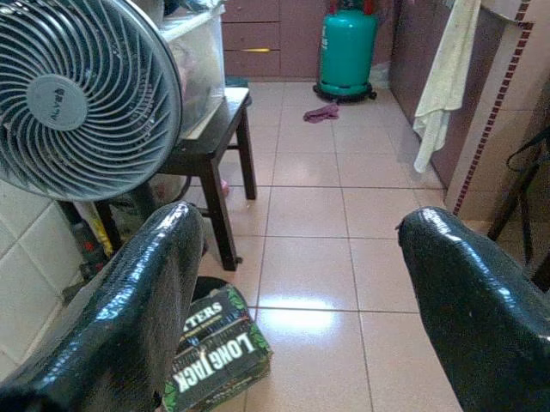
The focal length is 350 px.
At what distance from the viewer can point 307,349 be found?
82.9 cm

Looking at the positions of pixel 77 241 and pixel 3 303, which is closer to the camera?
pixel 3 303

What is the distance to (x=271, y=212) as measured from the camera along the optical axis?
3.908 feet

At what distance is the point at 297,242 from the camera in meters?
1.080

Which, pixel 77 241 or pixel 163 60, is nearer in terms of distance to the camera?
pixel 163 60

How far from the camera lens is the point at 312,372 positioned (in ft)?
2.590

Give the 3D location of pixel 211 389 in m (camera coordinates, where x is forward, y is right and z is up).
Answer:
(0.655, -0.120, -0.358)

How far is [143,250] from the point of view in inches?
2.75

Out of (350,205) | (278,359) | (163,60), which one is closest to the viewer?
(163,60)

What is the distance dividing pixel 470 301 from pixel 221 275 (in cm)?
97.1

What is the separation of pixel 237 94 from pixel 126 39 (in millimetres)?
655

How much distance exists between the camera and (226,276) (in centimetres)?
99.5

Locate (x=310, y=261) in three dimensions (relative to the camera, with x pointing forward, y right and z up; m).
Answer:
(1.023, 0.104, -0.178)

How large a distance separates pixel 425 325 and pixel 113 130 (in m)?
0.388

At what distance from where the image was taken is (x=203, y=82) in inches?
33.13

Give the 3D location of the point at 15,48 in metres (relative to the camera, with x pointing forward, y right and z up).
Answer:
(0.340, -0.255, 0.149)

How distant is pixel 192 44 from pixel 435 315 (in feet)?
2.633

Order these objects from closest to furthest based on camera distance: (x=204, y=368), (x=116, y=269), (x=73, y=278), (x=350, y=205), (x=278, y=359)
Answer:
(x=116, y=269) < (x=204, y=368) < (x=278, y=359) < (x=73, y=278) < (x=350, y=205)

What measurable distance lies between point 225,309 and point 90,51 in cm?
55.9

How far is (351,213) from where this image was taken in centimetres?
116.7

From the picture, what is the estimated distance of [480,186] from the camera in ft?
3.404

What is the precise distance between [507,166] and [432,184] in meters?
0.300

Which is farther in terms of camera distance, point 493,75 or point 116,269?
point 493,75
